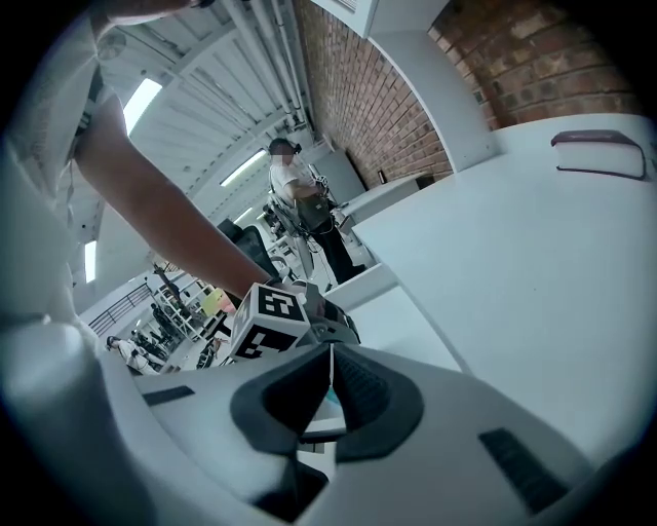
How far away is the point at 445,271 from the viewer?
0.113 meters

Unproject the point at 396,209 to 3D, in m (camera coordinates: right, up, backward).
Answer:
(0.159, 0.136, -0.347)

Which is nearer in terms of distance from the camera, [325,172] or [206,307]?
[325,172]

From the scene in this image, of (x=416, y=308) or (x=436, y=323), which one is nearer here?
(x=436, y=323)

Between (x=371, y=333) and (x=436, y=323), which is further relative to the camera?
(x=371, y=333)

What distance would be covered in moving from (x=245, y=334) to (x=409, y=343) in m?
0.281

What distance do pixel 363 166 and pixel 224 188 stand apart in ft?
11.087

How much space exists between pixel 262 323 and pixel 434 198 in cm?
36.0

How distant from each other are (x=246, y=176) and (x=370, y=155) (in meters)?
3.404

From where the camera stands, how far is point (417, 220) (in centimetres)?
23.1

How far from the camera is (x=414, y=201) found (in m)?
0.320

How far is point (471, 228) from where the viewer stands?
0.434 ft

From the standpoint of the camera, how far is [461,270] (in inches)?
4.03

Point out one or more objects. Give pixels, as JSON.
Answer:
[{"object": "brick wall", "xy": [388, 98]}, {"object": "person", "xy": [299, 195]}]

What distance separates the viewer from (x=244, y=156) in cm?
269.1

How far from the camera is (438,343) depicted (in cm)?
22.4

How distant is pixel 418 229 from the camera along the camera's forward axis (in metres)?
0.203

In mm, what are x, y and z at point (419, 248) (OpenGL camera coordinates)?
(101, 20, -164)
